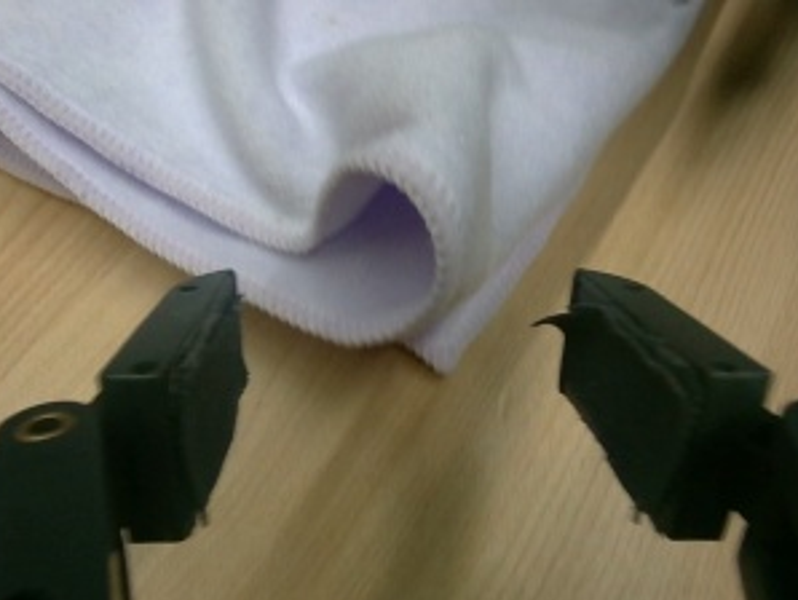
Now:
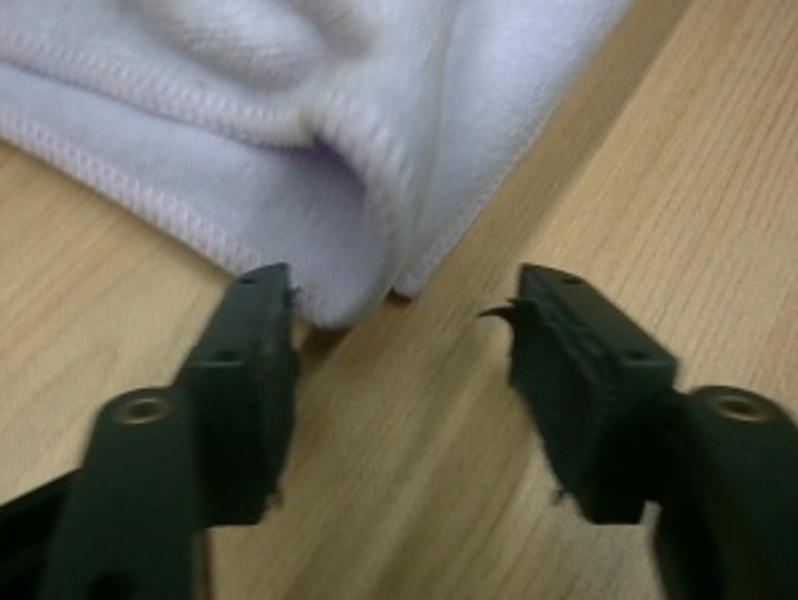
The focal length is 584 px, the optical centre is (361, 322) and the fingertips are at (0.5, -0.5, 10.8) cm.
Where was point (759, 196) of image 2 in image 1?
[727, 289]
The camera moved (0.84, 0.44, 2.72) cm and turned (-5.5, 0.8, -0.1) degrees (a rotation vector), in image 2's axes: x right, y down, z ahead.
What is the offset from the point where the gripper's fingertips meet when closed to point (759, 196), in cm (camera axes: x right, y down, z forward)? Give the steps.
Match in image 1: (727, 289)
Lens distortion: small
Corrected for the turn = (727, 289) rotated by (5.5, -0.8, 0.1) degrees = (719, 233)
Parallax in x = 719 − 759 = -40 px
Pixels from centre = 719 − 361 = 358 px
Depth = (focal length × move right − pixels from centre × move ahead) / parallax = (584 × 0.84 − 358 × 2.72) / (-40) = (490.56 − 973.76) / (-40) = -483.2 / (-40) = 12.1 cm
Right of the camera = (x − centre x) × depth / focal length = (759 − 361) × 12.1 / 584 = 8.2 cm
Down from the camera = (y − centre y) × depth / focal length = (196 − 322) × 12.1 / 584 = -2.6 cm
From the fingertips = (right, down, depth) − fingertips = (8.2, -2.6, 12.1) − (0.5, -0.5, 10.8) = (7.7, -2.1, 1.3) cm
Would closing now pinch that exact spot? no
